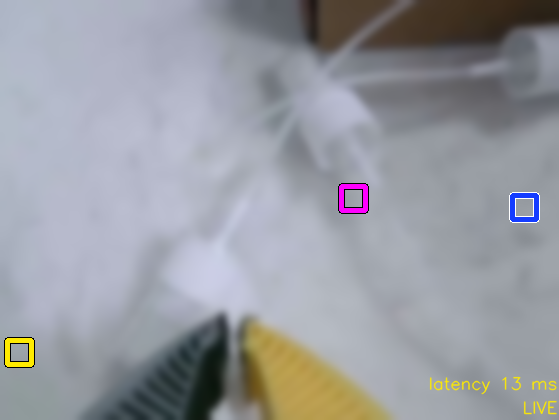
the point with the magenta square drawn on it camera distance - 171 millimetres
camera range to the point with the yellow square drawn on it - 154 millimetres
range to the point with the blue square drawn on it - 171 millimetres
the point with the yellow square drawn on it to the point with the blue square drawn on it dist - 165 millimetres
